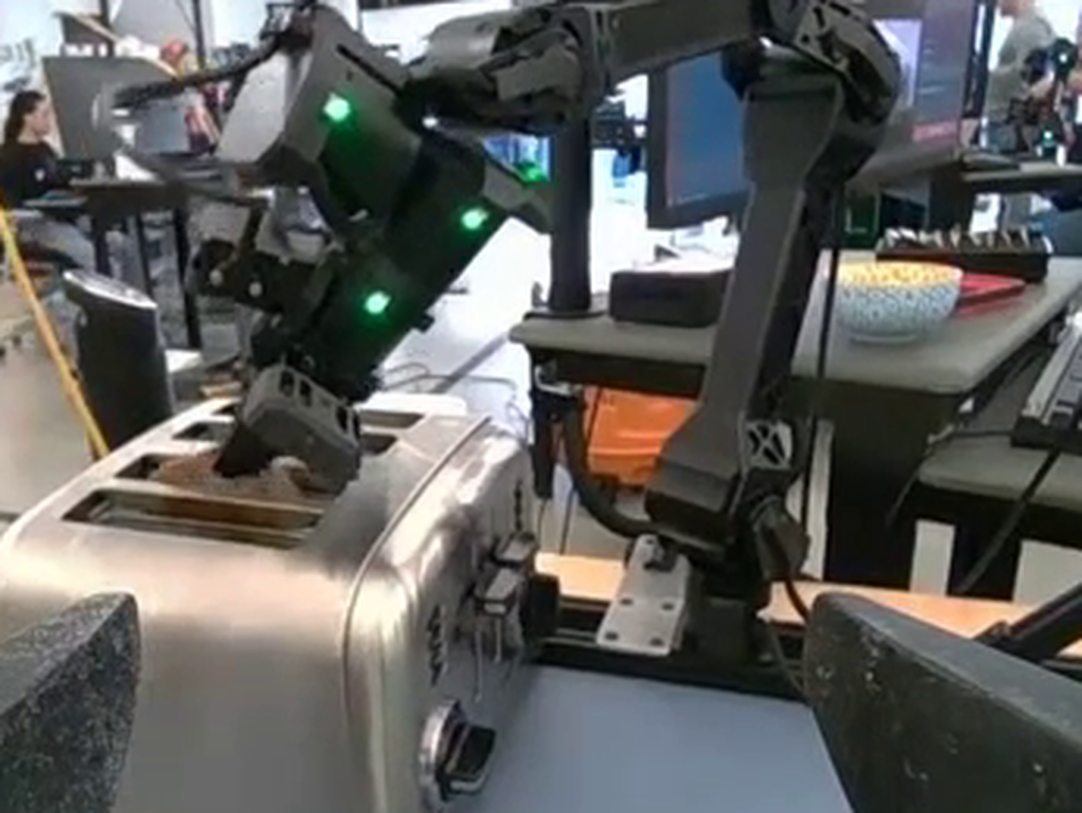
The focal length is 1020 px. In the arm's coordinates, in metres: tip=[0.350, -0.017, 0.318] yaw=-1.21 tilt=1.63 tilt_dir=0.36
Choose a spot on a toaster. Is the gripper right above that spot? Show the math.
Toaster: at (345, 608)
Where the gripper would land: below the picture
Error right in the picture ≈ -0.039 m
Error up in the picture ≈ 0.321 m
Picture right, in the arm's axes = (cos(yaw), sin(yaw)) = (cos(-1.21), sin(-1.21)) = (0.353, -0.936)
Picture up, in the arm's axes = (-sin(yaw), cos(yaw)) = (0.936, 0.353)
Move = error right * picture right + error up * picture up = -0.039 * (0.353, -0.936) + 0.321 * (0.936, 0.353) = (0.287, 0.150) m
Goal = tip + move = (0.350, -0.017) + (0.287, 0.150) = (0.637, 0.133) m
Length of the move = sqrt(0.287^2 + 0.150^2) = 0.324 m
Lined up (within 0.02 m)? 0.324 >= 0.02, so no
